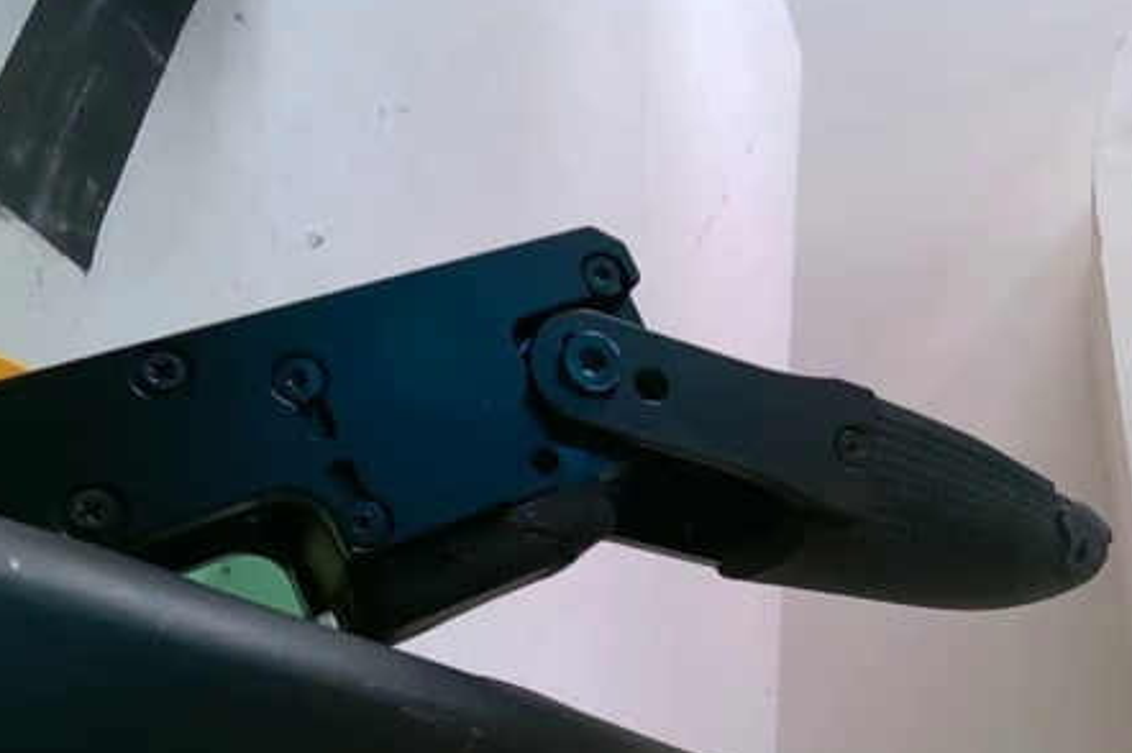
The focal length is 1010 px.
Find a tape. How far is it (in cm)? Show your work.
Pixel: (80, 78)
Opposite edges: (11, 52), (147, 106)
Size in pixels = sqrt((147 - 11)**2 + (106 - 52)**2) = 146 px
Physical size ~ 2.9 cm
Distance = focal length * physical size / size in pixels = 1010 * 2.9 / 146 = 20.1 cm
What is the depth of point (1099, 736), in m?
0.626
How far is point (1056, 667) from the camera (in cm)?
65.0
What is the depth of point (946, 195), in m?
0.832
